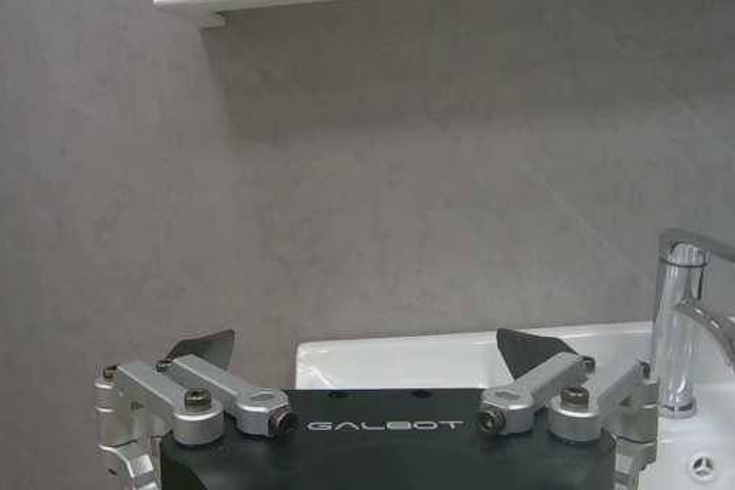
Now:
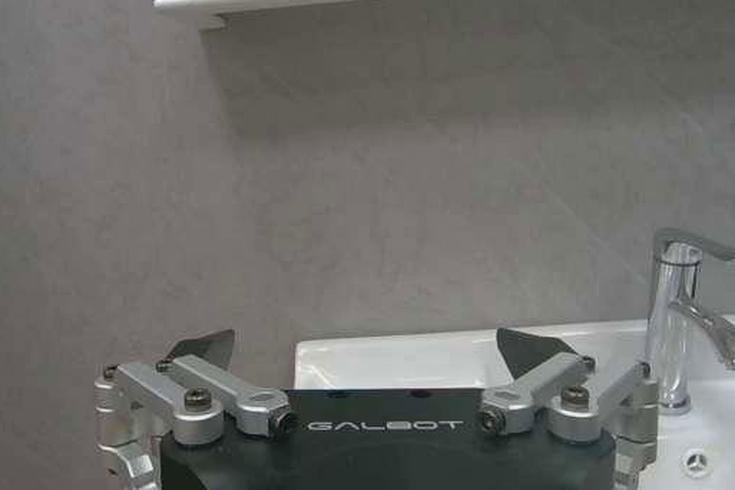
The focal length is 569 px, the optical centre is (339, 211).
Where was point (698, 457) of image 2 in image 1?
[704, 461]
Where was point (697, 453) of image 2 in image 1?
[703, 457]
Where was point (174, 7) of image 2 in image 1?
[173, 5]
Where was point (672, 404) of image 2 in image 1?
[678, 407]
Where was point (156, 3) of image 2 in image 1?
[156, 1]
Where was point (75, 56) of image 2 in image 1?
[74, 55]
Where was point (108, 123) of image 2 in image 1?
[107, 123]
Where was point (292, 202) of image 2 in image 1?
[293, 202]
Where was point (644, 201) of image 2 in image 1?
[648, 201]
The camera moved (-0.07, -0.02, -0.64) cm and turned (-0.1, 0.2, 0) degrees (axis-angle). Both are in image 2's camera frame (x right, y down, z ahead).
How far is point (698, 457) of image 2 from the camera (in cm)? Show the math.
Same point in image 1: (704, 461)
Lens distortion: small
Without the rotation = (704, 461) rotated by (0.1, -0.2, 0) degrees = (701, 459)
Parallax in x = 701 - 698 = 3 px, too small to triangulate
Depth: about 55.2 cm
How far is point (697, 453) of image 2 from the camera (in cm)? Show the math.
Same point in image 1: (703, 457)
Lens distortion: small
Without the rotation = (703, 457) rotated by (0.1, -0.2, 0) degrees = (700, 455)
Parallax in x = 700 - 697 = 3 px, too small to triangulate
Depth: about 55.2 cm
